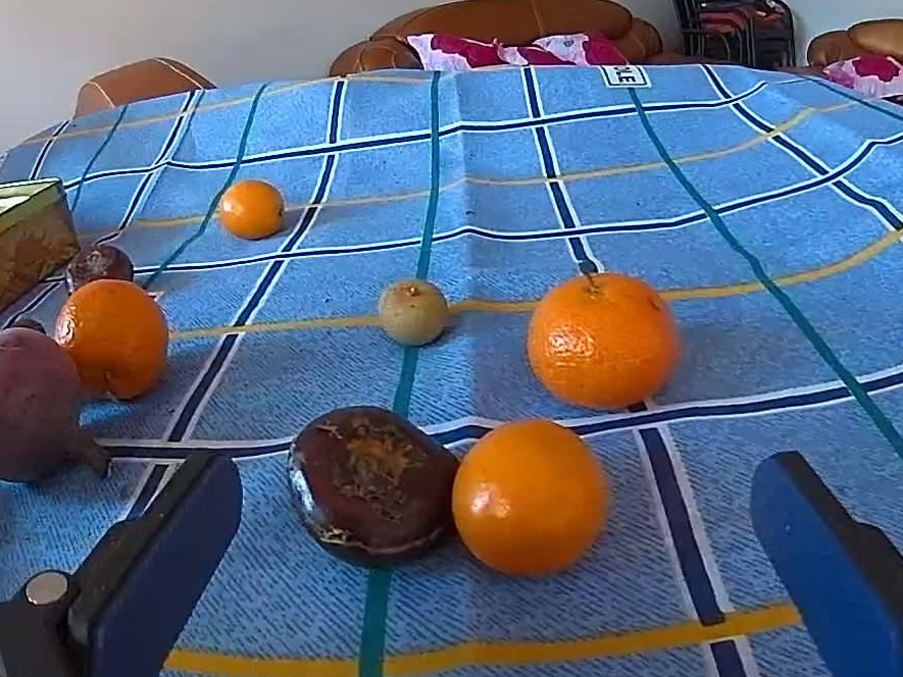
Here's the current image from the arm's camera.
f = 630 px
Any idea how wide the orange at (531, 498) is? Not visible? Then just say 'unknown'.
0.035 m
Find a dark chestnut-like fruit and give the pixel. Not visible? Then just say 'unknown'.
(369, 484)
